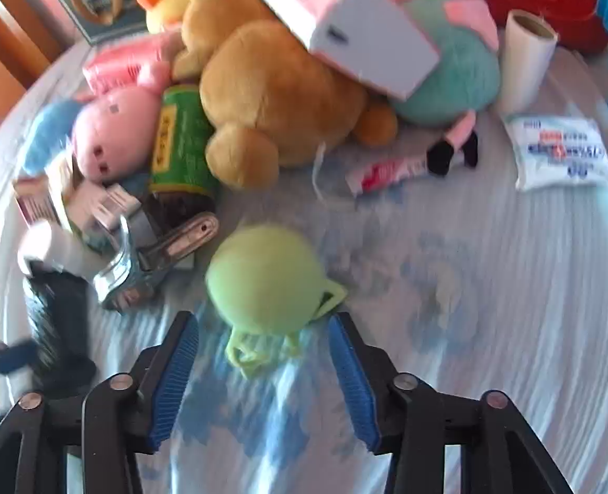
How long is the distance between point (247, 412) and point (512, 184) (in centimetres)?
32.1

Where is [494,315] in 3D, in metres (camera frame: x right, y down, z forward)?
(0.161, 0.057, 0.233)

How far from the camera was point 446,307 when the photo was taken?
0.24m

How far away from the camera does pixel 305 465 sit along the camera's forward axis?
0.697 feet

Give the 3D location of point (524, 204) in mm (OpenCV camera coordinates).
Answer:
(219, -39, 262)

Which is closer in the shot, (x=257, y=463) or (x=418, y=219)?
(x=257, y=463)

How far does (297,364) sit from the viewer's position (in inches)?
9.64

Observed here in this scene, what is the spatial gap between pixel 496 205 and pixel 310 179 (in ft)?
0.61

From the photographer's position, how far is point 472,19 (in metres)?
0.21

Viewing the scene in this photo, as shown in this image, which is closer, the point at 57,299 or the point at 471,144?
the point at 57,299

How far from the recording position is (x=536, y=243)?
24.6 centimetres

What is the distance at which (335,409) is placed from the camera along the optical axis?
0.23 meters

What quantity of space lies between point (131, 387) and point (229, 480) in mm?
211

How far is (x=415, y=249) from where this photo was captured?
267 mm

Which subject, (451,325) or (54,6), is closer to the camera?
(451,325)

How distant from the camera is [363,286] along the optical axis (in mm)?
263

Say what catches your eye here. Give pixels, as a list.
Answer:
- small green round toy (262, 277)

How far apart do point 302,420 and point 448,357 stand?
12.5 cm
